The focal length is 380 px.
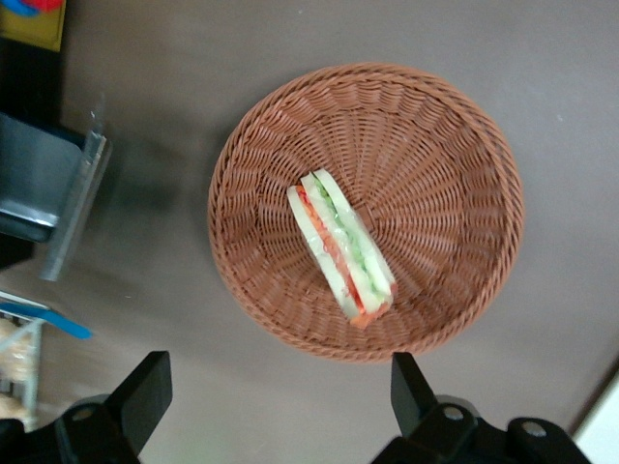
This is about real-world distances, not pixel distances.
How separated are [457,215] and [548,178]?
97 millimetres

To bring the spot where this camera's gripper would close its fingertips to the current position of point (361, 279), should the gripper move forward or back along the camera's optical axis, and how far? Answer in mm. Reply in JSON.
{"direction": "forward", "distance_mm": 142}

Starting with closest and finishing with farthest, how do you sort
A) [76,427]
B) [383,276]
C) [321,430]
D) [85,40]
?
1. [76,427]
2. [383,276]
3. [85,40]
4. [321,430]

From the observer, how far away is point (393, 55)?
1.161 feet

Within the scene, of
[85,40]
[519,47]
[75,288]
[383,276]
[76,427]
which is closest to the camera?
[76,427]

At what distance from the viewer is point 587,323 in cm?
41.9

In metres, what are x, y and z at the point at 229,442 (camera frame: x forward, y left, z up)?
(0.524, 0.116, -0.289)

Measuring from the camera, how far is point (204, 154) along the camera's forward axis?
40.1cm

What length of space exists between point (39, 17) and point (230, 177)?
21.1cm

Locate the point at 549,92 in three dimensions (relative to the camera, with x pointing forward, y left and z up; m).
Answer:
(0.351, -0.224, 0.136)

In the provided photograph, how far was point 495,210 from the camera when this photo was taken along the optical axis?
1.128ft

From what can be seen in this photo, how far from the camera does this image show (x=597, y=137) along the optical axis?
1.178 ft

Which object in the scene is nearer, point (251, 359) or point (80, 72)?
point (80, 72)

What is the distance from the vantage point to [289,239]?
0.406 m

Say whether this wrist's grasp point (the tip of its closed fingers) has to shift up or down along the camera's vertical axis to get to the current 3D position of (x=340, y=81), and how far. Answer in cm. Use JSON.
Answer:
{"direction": "up", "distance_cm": 18.3}

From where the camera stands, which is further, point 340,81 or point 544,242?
point 544,242

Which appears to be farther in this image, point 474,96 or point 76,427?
point 474,96

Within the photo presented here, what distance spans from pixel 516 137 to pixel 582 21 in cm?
10.6

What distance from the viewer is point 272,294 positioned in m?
0.414

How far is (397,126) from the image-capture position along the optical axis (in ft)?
1.186

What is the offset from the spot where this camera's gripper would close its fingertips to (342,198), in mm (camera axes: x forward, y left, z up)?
(184, -41, 88)

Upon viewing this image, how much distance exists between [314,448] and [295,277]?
0.854 feet

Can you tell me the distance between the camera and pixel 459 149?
0.348 m

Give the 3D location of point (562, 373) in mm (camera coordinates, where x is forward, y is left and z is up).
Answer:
(441, -296, -162)

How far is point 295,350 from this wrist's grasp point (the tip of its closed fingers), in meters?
0.317

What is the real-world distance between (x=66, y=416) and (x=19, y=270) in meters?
0.473

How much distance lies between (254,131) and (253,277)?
0.155 m
